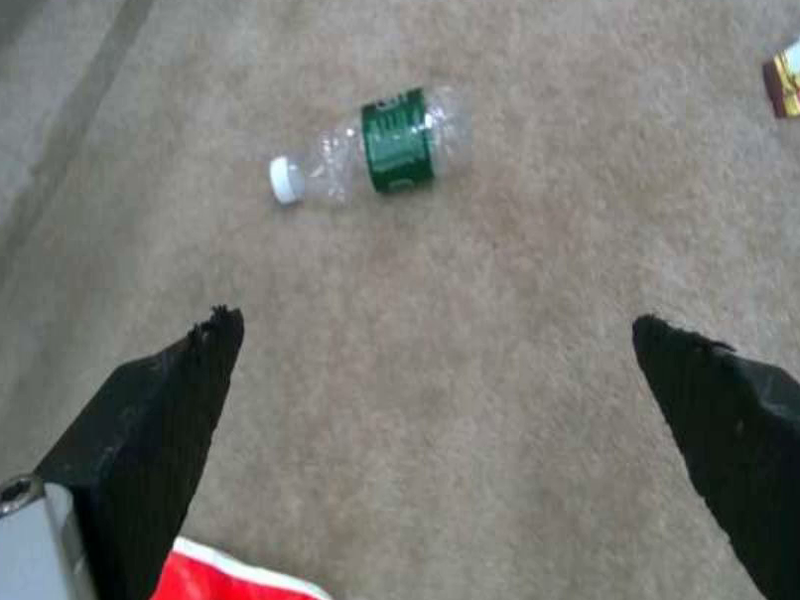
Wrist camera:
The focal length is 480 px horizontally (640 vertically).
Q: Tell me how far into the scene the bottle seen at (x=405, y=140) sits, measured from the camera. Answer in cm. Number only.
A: 40.2
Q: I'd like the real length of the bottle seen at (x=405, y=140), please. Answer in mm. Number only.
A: 188
